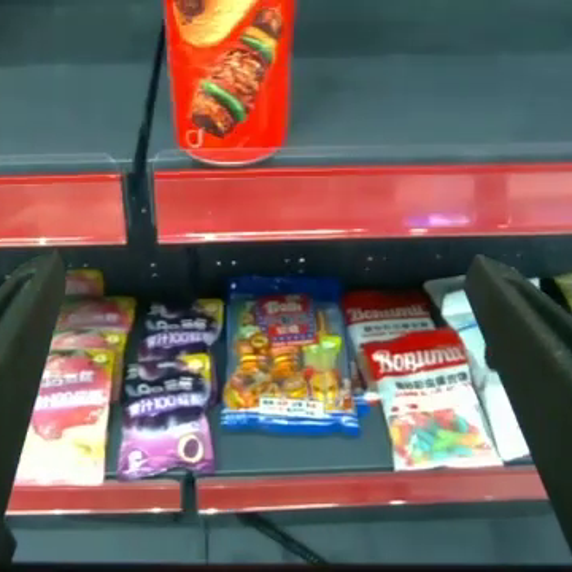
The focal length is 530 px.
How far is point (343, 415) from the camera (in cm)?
61.8
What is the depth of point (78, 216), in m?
0.30
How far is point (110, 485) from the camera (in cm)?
59.5
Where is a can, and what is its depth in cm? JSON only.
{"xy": [228, 34], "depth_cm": 23.9}
